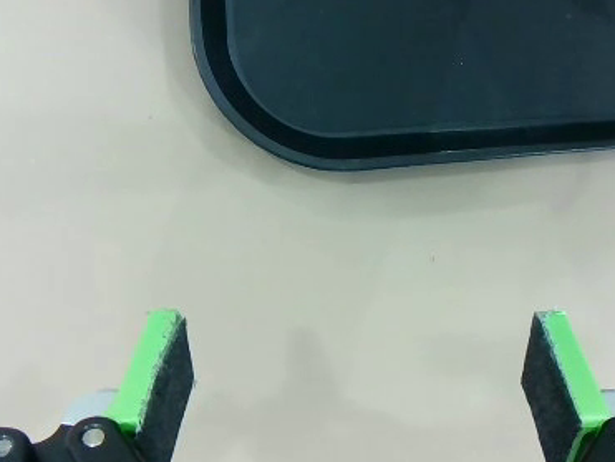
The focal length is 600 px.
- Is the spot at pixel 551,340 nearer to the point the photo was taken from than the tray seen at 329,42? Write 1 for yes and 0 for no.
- 1
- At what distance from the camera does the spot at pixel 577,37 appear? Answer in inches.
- Depth: 10 inches.
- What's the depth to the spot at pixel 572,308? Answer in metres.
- The spot at pixel 572,308 sits about 0.27 metres away.
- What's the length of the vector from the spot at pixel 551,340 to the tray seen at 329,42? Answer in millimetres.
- It's about 172 millimetres.
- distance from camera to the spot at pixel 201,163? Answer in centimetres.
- The spot at pixel 201,163 sits about 24 centimetres away.
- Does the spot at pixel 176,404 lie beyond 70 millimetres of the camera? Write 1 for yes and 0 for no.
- 1
